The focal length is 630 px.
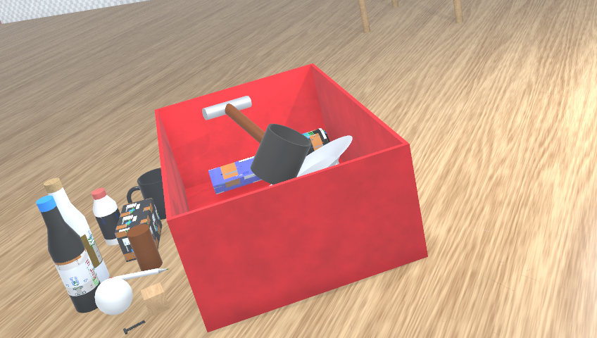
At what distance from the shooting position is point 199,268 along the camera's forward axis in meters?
0.998

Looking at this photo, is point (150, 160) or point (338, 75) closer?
point (150, 160)

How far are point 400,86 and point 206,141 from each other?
673 millimetres

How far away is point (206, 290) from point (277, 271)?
0.119 meters

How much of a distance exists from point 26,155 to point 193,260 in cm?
138.3

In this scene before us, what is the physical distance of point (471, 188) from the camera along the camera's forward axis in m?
1.272

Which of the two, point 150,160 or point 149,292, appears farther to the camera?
point 150,160

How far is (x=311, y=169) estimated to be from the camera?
1.169m

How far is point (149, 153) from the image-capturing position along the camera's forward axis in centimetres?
187.3

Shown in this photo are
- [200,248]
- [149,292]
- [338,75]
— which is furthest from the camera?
[338,75]

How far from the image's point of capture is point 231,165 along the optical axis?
1.434 m

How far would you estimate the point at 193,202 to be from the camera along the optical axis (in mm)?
1499

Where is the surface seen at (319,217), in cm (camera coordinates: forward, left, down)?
(101.5, -3.4, 7.8)

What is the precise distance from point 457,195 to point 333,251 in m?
0.348

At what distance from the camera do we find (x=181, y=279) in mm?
1211

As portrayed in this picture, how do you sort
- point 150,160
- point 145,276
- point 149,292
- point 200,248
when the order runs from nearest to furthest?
point 200,248, point 149,292, point 145,276, point 150,160

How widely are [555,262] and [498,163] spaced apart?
1.223ft

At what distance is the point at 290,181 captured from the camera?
0.980 m

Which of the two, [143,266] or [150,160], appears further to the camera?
[150,160]

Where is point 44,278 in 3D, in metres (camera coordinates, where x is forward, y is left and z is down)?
(1.336, 0.541, 0.233)

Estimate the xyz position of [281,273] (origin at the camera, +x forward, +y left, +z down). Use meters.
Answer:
(1.038, 0.029, 0.173)

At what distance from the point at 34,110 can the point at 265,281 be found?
1.984 meters

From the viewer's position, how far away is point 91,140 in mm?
2116
